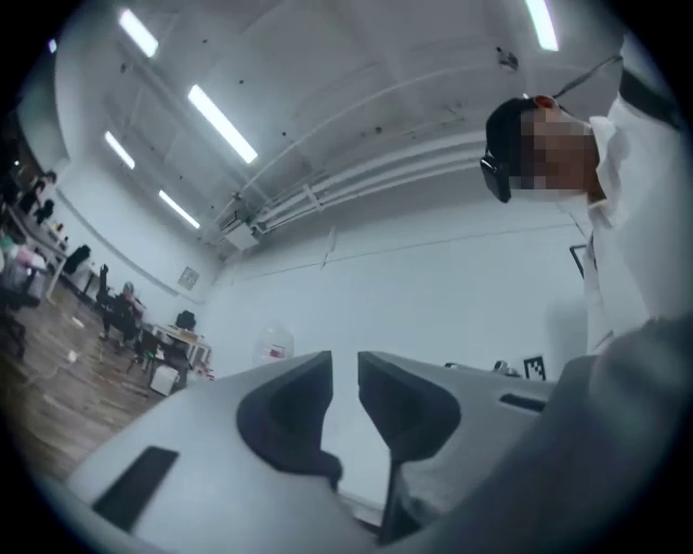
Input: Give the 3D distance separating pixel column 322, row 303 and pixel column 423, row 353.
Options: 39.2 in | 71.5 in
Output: 39.2 in
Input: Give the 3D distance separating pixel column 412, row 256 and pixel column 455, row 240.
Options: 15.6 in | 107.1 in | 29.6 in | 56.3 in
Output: 15.6 in
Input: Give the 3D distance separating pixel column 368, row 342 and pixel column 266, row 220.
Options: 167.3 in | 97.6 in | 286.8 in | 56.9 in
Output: 97.6 in
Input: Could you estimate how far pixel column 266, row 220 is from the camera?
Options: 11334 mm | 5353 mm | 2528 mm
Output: 2528 mm
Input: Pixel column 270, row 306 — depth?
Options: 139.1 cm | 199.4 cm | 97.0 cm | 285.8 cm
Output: 199.4 cm
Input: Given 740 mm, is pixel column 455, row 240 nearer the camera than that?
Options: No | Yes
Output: No
